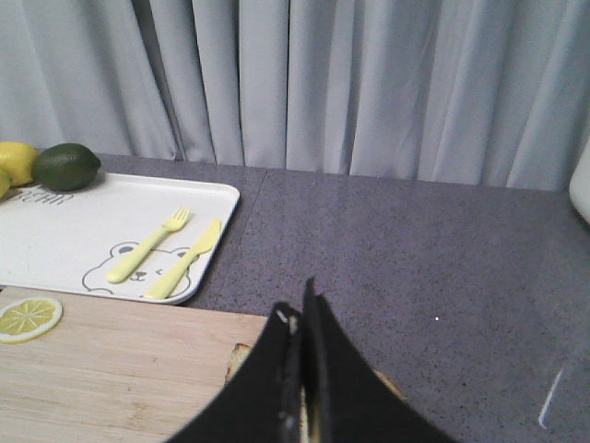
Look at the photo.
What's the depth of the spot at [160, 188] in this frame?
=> Around 68.0 cm
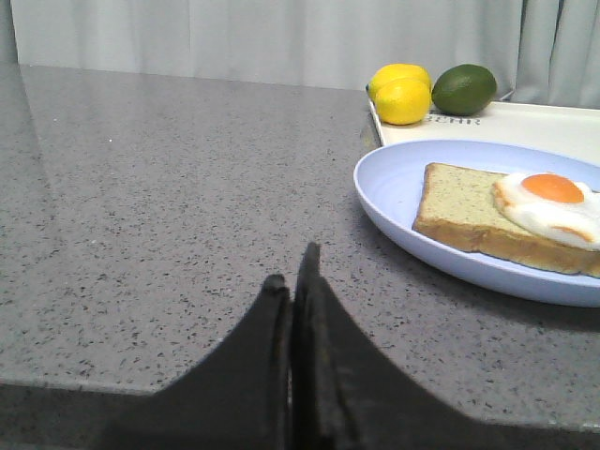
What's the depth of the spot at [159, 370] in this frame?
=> Around 19.8 cm
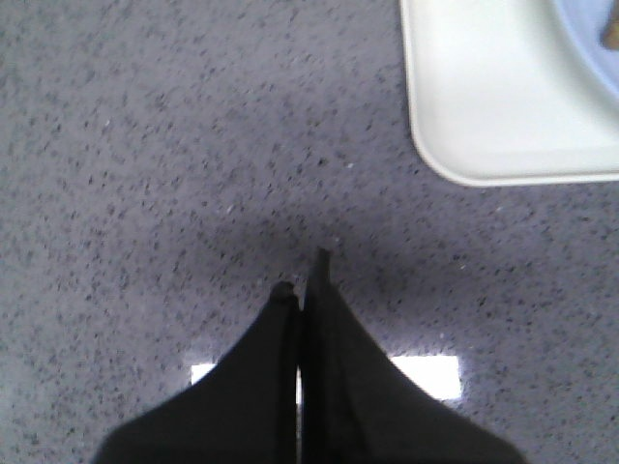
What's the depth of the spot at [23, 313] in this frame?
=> Around 26.1 cm
